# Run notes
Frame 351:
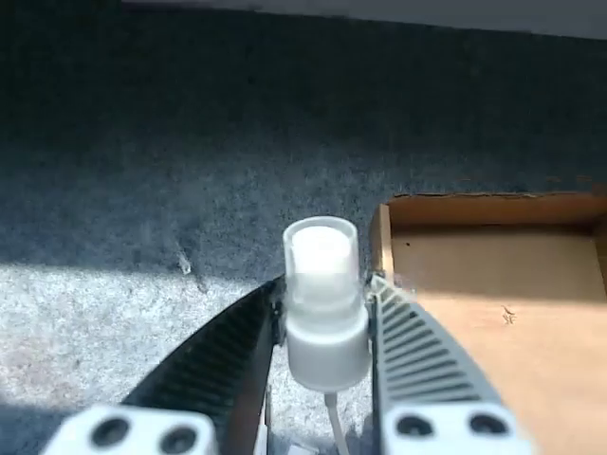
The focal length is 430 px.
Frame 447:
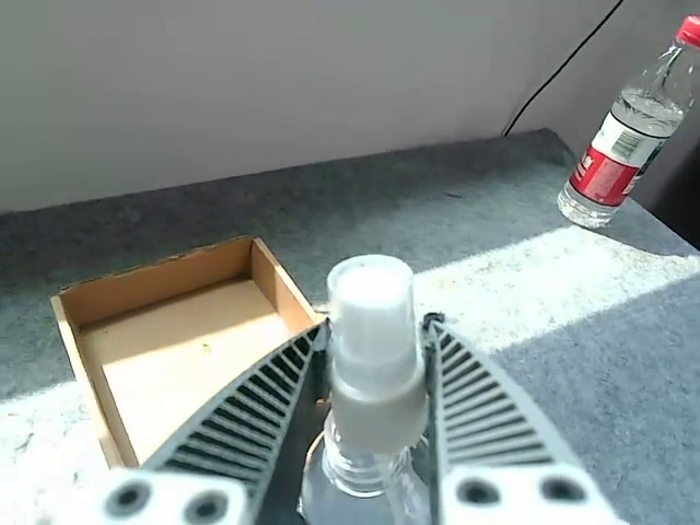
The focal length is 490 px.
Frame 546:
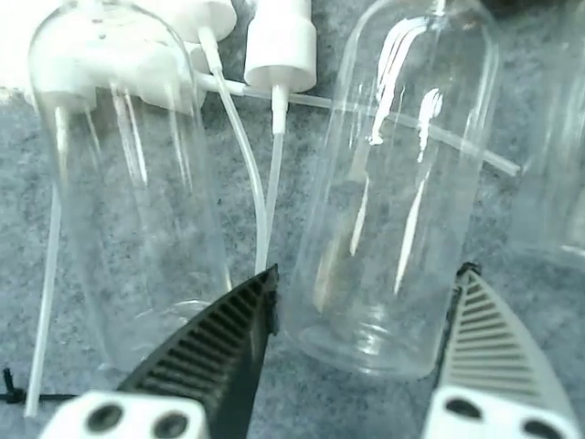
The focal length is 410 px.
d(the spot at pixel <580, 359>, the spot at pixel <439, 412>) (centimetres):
8
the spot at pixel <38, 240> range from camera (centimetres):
16
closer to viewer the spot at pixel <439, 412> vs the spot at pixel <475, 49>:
spot at pixel <439, 412>
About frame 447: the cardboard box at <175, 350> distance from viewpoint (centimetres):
36
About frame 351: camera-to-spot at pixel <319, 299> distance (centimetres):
12
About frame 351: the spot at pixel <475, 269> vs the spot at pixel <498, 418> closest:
spot at pixel <498, 418>
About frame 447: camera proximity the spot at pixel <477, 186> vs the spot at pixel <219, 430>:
spot at pixel <219, 430>
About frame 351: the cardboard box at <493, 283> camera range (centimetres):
26
